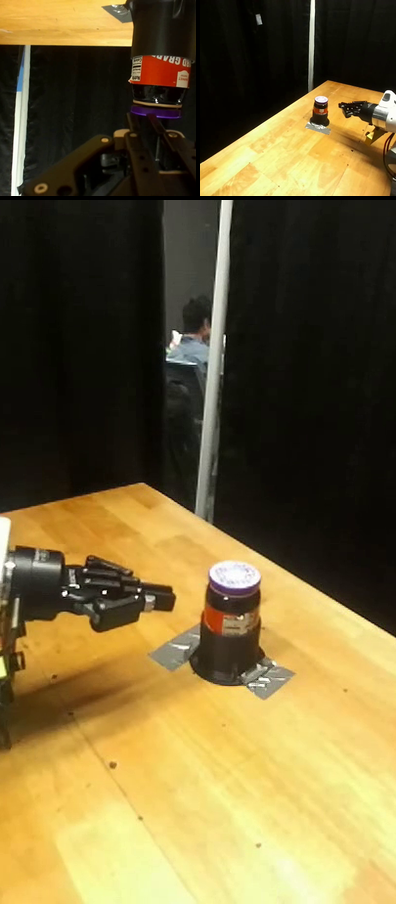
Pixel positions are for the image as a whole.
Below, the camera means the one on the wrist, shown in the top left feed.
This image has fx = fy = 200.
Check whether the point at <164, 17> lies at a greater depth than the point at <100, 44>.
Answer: No.
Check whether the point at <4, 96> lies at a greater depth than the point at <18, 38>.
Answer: Yes.
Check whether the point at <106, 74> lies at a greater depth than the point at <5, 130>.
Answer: No.
